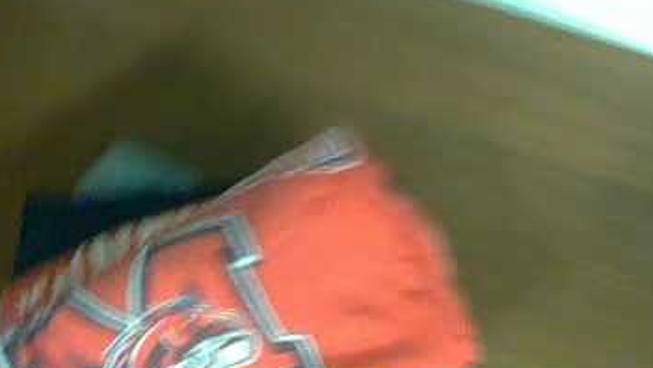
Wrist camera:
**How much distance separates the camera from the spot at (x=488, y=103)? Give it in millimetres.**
541 mm

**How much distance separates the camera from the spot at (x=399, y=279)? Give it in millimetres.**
316 mm

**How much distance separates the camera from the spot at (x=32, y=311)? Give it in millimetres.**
319 mm

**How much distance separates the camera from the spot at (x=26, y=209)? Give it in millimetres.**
419 mm

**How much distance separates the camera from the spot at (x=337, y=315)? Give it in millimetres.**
309 mm

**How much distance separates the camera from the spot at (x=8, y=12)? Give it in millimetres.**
531 mm

